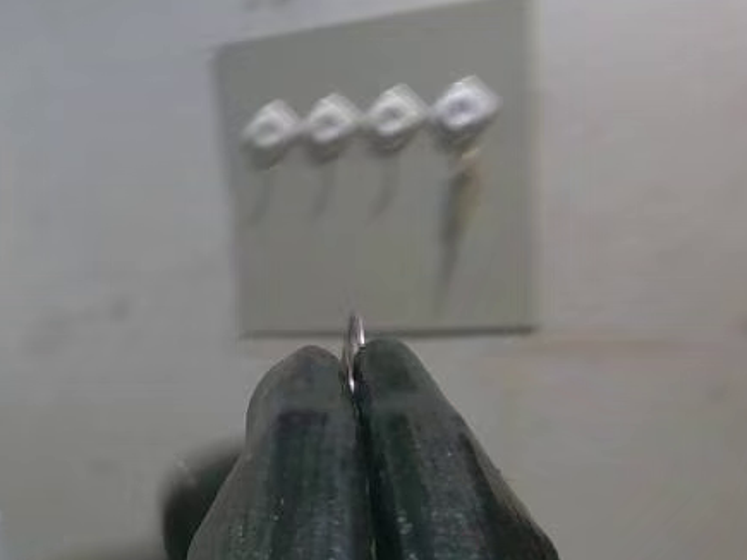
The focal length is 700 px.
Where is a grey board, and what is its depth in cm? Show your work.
Pixel: (382, 191)
Opposite edges: (226, 171), (532, 162)
Span in pixels = √((532 − 226)² + (171 − 162)²) = 306 px
True span ≈ 29.3 cm
Distance from the camera = focal length × true span ÷ span in pixels = 700 × 29.3 ÷ 306 = 67.0 cm
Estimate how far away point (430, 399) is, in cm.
7.8
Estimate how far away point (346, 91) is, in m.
0.656
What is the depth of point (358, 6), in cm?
64.1
